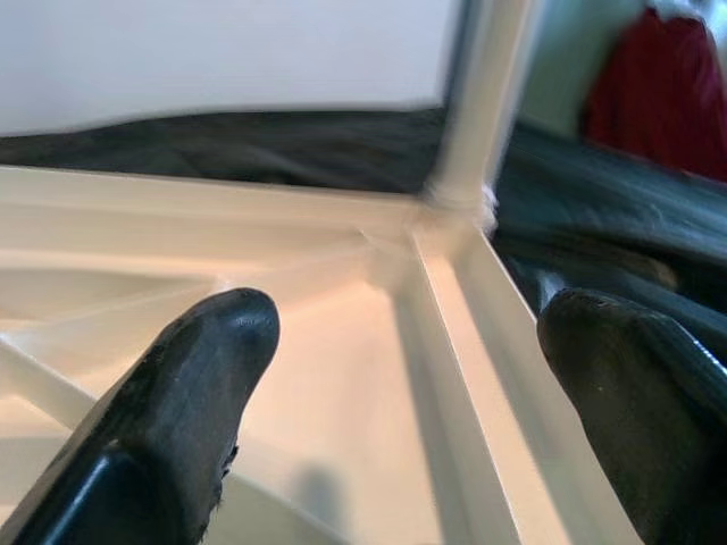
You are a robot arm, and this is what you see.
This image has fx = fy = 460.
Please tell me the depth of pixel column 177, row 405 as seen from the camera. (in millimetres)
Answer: 63 mm
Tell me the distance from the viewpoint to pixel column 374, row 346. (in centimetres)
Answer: 22.7 cm
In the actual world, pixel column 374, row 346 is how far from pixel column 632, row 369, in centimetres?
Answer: 16.1 cm
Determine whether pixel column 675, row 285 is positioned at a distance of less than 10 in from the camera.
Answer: No
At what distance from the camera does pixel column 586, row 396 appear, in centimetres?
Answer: 8.6 cm
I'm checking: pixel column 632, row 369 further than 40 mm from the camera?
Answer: Yes
